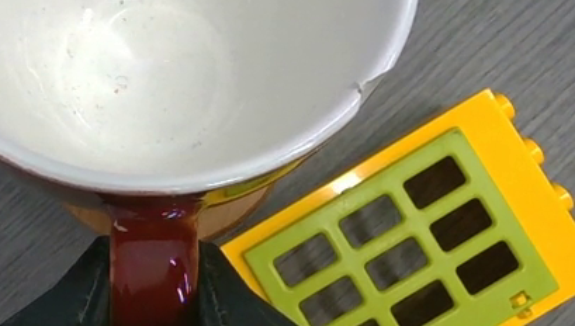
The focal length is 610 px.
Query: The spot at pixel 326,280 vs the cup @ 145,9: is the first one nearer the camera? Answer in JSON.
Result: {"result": false}
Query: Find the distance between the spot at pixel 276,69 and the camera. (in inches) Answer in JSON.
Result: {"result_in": 5.6}
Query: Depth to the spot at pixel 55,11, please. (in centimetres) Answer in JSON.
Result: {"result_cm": 14.3}
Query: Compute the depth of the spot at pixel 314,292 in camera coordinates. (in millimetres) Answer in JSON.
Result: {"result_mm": 178}
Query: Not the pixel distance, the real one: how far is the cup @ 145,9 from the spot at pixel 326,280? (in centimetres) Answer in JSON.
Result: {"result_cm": 9.1}
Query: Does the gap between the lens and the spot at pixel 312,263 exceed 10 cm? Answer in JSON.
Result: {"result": true}
